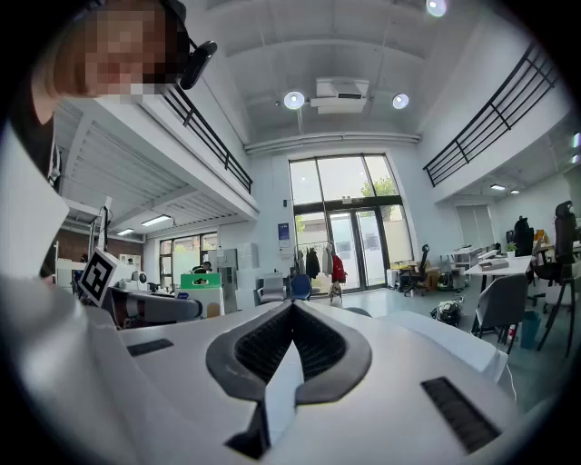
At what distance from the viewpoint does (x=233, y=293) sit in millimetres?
3213

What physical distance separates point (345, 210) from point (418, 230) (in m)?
2.381

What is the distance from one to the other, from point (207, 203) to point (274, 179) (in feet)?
7.083

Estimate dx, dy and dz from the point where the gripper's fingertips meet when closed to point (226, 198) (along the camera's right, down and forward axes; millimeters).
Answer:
(-1317, -759, 2388)

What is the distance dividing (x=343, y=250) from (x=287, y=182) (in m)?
2.698

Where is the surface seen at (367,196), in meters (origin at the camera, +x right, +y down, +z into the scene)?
(2.387, -1.217, 4.038)

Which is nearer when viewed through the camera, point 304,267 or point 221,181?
point 221,181

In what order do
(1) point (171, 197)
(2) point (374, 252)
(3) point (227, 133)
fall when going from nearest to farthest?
(1) point (171, 197) → (3) point (227, 133) → (2) point (374, 252)

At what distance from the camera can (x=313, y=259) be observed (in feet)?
11.490

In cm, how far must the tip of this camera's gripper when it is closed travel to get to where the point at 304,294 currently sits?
287.5

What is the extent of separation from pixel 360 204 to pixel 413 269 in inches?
94.33

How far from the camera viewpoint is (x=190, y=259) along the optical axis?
4275mm

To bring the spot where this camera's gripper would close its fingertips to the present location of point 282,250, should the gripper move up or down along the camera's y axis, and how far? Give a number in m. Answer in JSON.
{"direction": "down", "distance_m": 0.386}

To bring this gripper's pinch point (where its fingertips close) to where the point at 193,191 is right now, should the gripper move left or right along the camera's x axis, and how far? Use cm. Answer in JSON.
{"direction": "left", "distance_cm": 175.5}

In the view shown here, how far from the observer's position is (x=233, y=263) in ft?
11.133

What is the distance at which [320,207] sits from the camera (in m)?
4.103

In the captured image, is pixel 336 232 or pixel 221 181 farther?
pixel 336 232

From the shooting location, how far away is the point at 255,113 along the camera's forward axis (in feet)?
11.586

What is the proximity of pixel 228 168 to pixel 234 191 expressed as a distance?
2.584 ft

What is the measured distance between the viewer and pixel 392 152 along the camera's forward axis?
12.833ft

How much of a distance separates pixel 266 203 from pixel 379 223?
11.681 ft

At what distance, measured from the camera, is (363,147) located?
159.50 inches

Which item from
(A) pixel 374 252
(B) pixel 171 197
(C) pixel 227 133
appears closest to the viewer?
(B) pixel 171 197

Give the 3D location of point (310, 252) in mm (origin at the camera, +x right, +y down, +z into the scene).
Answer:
(432, 470, 3541)

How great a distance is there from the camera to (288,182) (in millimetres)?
4105

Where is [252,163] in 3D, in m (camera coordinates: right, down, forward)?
(-1.424, -2.459, 4.371)
